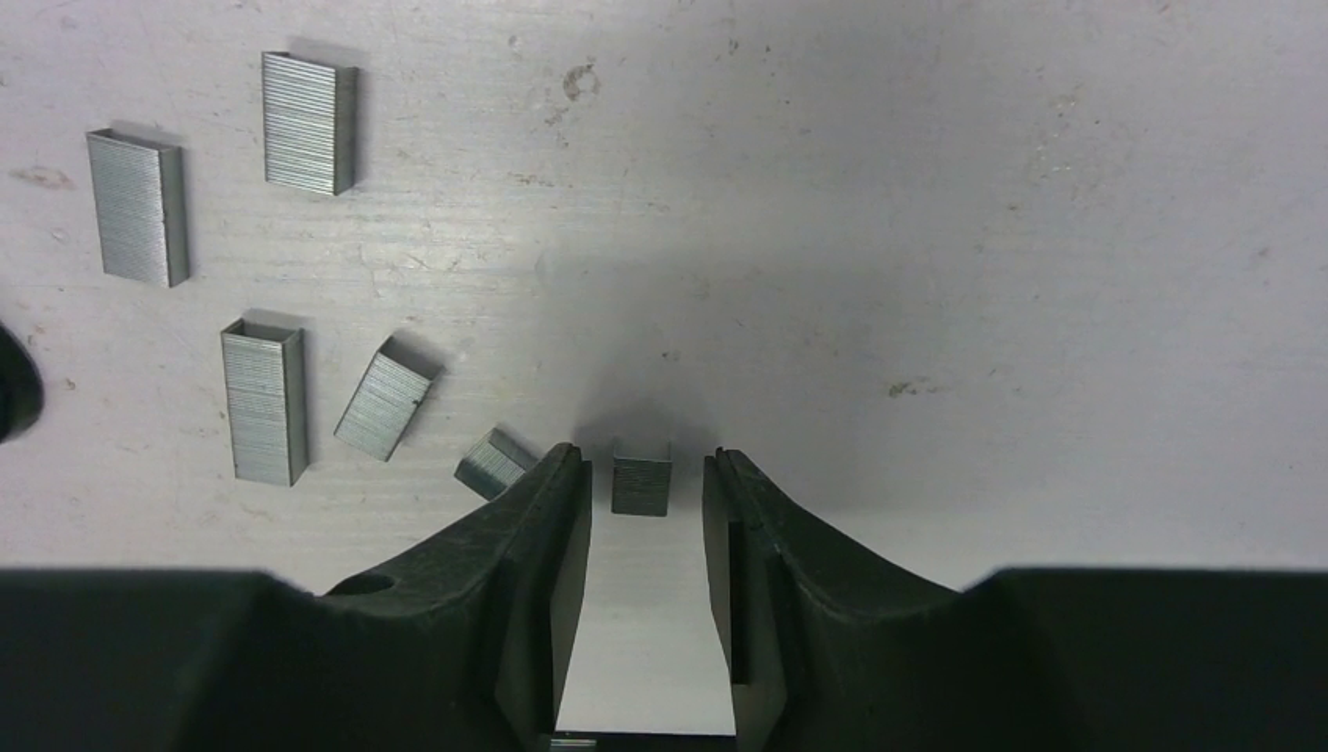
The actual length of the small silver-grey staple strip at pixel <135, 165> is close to 2.7 centimeters.
